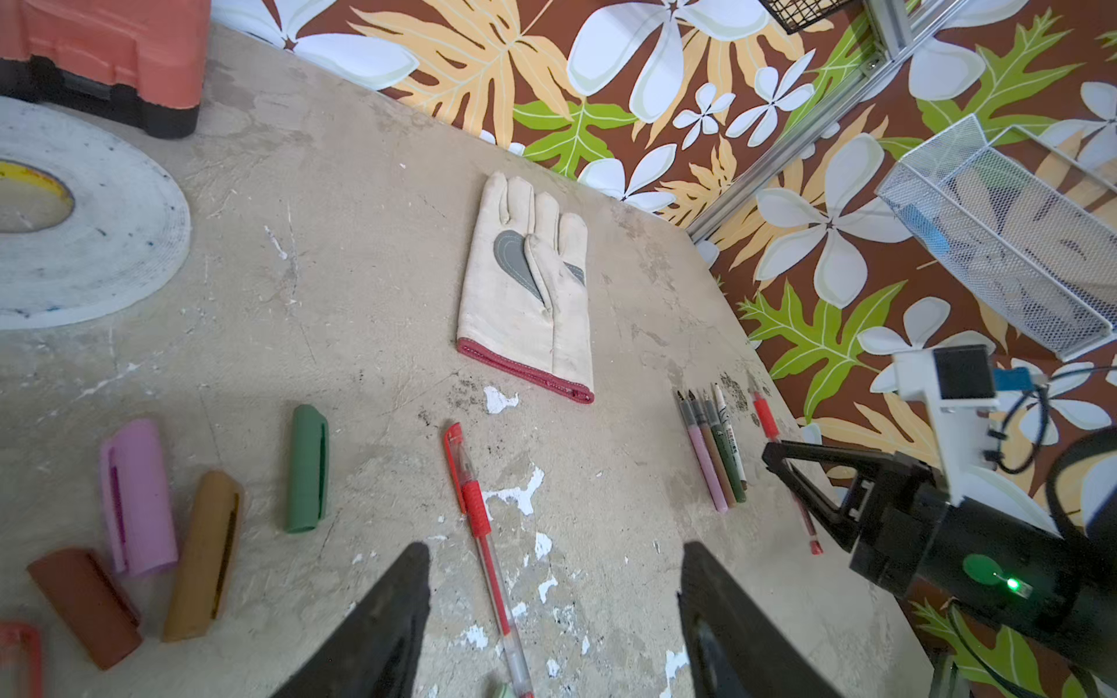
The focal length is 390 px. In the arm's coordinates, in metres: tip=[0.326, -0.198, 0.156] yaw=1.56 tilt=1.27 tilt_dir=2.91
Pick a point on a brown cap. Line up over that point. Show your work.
Brown cap: at (99, 592)
Going straight down, the gripper lands at: (375, 646)
Offset right in the image ≈ -0.099 m
Offset up in the image ≈ 0.008 m
Image right, in the arm's axes = (cos(yaw), sin(yaw)) = (cos(1.56), sin(1.56)) = (0.011, 1.000)
Image up, in the arm's axes = (-sin(yaw), cos(yaw)) = (-1.000, 0.011)
Move = offset right × image right + offset up × image up = -0.099 × (0.011, 1.000) + 0.008 × (-1.000, 0.011) = (-0.009, -0.099) m
Goal = tip + move = (0.326, -0.198) + (-0.009, -0.099) = (0.317, -0.297) m
Distance to move = √((-0.009)² + (-0.099)²) = 0.099 m
Lined up to begin with (within 0.02 m)? 0.099 ≥ 0.02, so no
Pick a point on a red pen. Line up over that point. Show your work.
Red pen: at (769, 427)
Going straight down, the gripper lands at: (375, 646)
Offset right in the image ≈ 0.288 m
Offset up in the image ≈ 0.162 m
Image right, in the arm's axes = (cos(yaw), sin(yaw)) = (cos(1.56), sin(1.56)) = (0.011, 1.000)
Image up, in the arm's axes = (-sin(yaw), cos(yaw)) = (-1.000, 0.011)
Move = offset right × image right + offset up × image up = 0.288 × (0.011, 1.000) + 0.162 × (-1.000, 0.011) = (-0.159, 0.290) m
Goal = tip + move = (0.326, -0.198) + (-0.159, 0.290) = (0.167, 0.092) m
Distance to move = √((-0.159)² + 0.290²) = 0.331 m
Lined up to begin with (within 0.02 m)? 0.331 ≥ 0.02, so no
